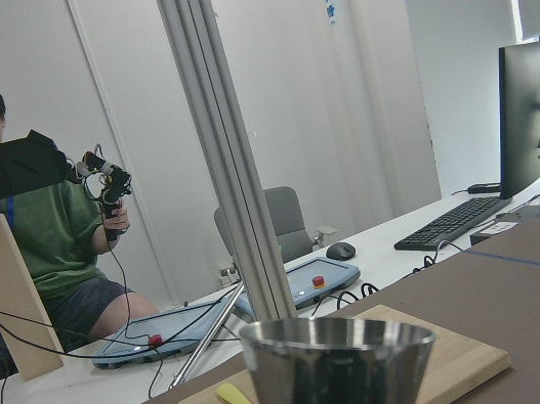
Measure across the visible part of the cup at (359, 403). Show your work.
Physical size ≈ 5.5 cm
Opposite edges: (259, 403), (414, 403)
Apparent size = 414 - 259 = 155 px
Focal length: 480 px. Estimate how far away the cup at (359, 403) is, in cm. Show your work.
Distance from the camera = focal length × physical size / apparent size = 480 × 5.5 / 155 = 17.0 cm
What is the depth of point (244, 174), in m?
0.668
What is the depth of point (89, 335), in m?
1.402
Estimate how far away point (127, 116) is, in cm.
241.0
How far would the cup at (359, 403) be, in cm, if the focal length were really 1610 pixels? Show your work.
Distance from the camera = focal length × physical size / apparent size = 1610 × 5.5 / 155 = 57.1 cm
